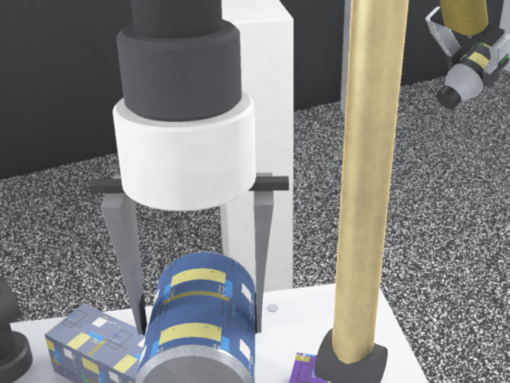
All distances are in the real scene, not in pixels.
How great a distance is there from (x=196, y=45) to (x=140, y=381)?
0.202 meters

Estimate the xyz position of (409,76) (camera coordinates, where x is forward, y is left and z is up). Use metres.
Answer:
(3.872, -0.937, 0.691)

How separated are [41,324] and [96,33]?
2168mm

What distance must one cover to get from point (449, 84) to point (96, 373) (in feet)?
1.911

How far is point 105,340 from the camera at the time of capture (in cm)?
84.2

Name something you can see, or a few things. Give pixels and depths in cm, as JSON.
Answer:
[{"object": "bottle", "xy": [467, 76], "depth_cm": 79.4}]

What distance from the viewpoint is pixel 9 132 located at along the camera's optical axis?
2.923 meters

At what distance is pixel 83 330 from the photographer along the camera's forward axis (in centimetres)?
85.9

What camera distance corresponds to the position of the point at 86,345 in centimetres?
83.5

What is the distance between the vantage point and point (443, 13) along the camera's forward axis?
74.4 cm

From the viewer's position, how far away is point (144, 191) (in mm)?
349

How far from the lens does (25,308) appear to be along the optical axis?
7.242ft

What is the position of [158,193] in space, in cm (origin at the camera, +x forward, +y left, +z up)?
(34.5, 5.2, -0.1)

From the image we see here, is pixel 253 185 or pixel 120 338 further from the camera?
pixel 120 338

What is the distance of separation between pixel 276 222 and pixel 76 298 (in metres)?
0.766

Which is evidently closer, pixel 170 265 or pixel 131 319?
pixel 170 265

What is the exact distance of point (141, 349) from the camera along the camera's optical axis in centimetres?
82.6

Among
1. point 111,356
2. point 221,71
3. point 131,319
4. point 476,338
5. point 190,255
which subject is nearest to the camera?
point 221,71
